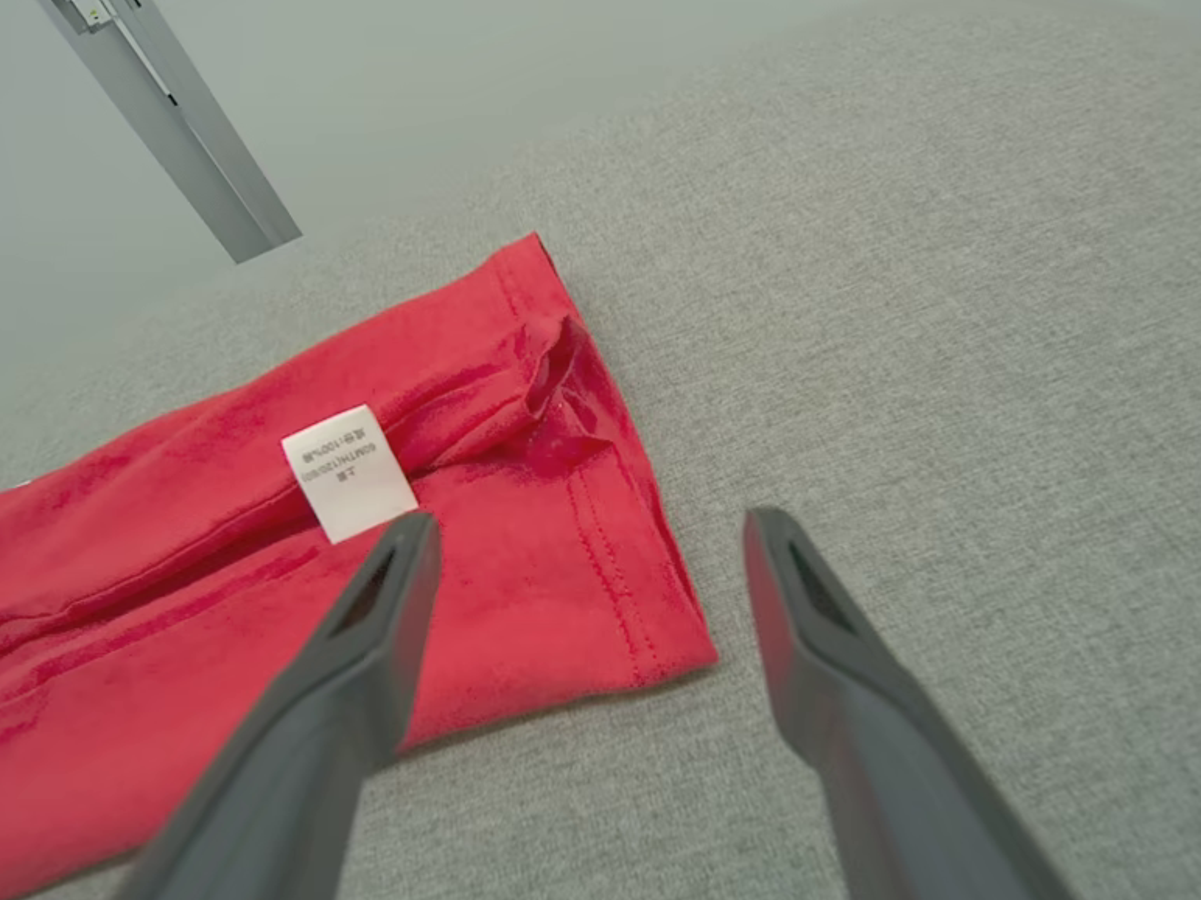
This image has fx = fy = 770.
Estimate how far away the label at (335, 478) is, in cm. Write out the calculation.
Actual span ≈ 2.6 cm
Edge pixels: (304, 493), (392, 454)
Span in the image = √((392 - 304)² + (493 - 454)²) = 96 px
Depth = focal length · actual span / span in the image = 770 · 2.6 / 96 = 20.9 cm
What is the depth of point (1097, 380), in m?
0.19
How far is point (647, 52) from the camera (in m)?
0.67
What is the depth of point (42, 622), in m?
0.23
